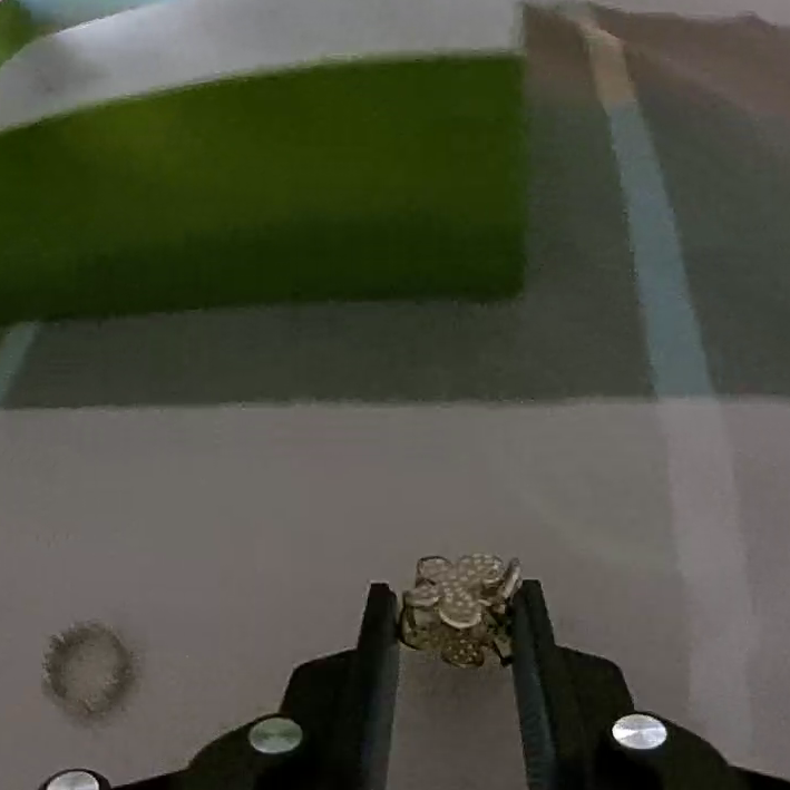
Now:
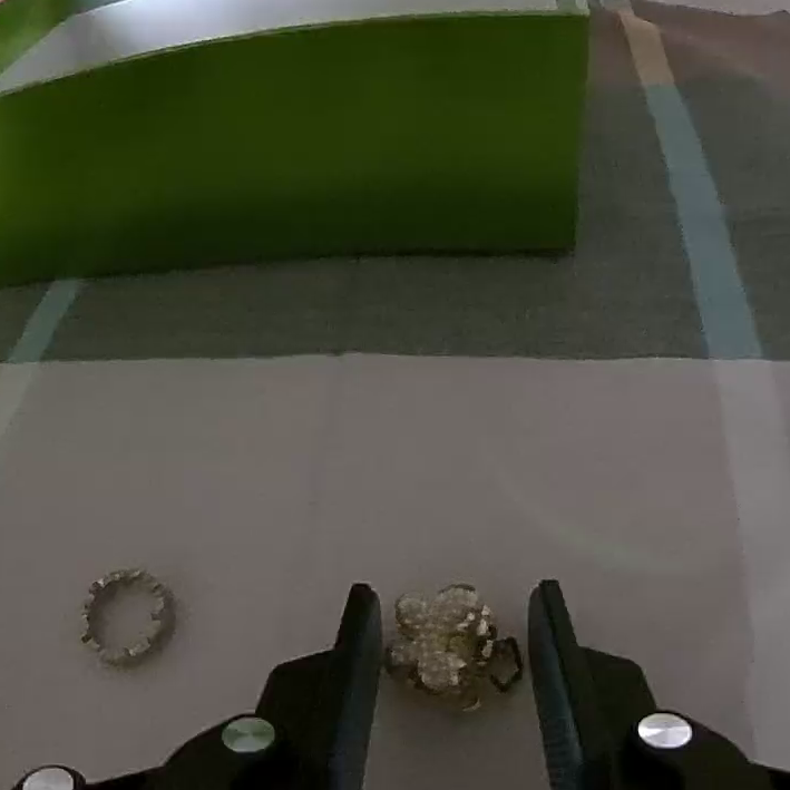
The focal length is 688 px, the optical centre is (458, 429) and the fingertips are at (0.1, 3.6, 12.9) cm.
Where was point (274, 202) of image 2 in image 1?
[220, 249]
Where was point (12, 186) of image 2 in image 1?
out of view
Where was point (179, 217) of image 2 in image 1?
[129, 264]
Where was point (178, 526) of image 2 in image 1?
[133, 582]
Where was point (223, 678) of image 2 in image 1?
[182, 727]
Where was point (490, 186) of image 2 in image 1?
[434, 230]
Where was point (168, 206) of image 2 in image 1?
[117, 254]
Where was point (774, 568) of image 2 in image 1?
[718, 624]
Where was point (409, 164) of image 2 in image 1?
[350, 211]
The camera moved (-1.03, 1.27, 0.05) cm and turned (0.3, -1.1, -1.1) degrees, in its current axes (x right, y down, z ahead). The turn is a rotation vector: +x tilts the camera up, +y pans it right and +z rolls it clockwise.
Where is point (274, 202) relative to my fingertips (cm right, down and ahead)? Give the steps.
Same point in image 1: (220, 249)
Lens distortion: noticeable, but triangulation still works here
Corrected for the turn = (220, 249) rotated by (-0.3, 1.1, 1.1) degrees = (238, 250)
Parallax in y = 250 - 202 = 48 px
Pixels from centre = 250 - 429 = -179 px
Depth = (focal length · move down - pixels from centre · move ahead) / parallax = (688 · 1.27 - (-179) · 0.05) / 48 = (873.76 - (-8.95)) / 48 = 882.71 / 48 = 18.4 cm
Right of the camera ≈ -5.3 cm
Down from the camera ≈ -6.5 cm
Offset = (right, down, depth) - fingertips = (-5.3, -6.5, 18.4) - (0.1, 3.6, 12.9) = (-5.4, -10.1, 5.5) cm
Between the fingers? no
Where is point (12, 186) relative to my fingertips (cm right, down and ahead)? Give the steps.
Same point in image 1: out of view, so can't triangulate
Depth ≈ 17.0 cm
Right of the camera ≈ -13.8 cm
Down from the camera ≈ -7.5 cm
Offset = (right, down, depth) - fingertips = (-13.8, -7.5, 17.0) - (0.1, 3.6, 12.9) = (-13.9, -11.1, 4.1) cm
Between the fingers? no
